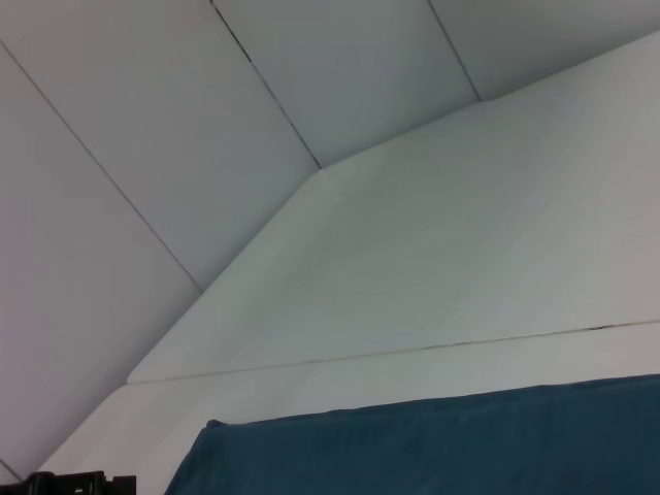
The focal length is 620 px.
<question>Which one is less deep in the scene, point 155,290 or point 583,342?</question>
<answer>point 583,342</answer>
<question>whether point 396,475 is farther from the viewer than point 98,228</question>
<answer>nope</answer>
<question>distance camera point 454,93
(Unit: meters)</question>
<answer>1.029 m</answer>
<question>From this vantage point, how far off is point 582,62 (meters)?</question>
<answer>0.901 m</answer>
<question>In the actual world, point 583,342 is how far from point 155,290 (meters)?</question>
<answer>0.724 m</answer>
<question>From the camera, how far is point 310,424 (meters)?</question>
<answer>0.513 m</answer>
